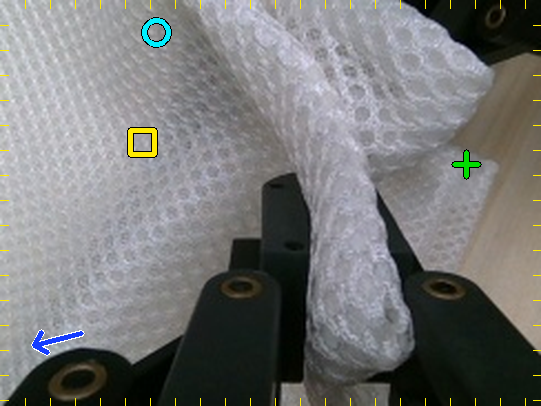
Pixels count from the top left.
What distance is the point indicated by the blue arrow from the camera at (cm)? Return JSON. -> {"result_cm": 13.1}
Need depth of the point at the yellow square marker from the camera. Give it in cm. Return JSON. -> {"result_cm": 13.8}
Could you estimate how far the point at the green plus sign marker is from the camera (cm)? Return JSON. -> {"result_cm": 16.5}
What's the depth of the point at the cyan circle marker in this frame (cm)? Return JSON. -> {"result_cm": 11.8}
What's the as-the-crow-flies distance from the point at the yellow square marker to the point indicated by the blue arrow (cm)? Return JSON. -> {"result_cm": 6.3}
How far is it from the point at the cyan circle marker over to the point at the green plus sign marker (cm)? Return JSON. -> {"result_cm": 11.0}
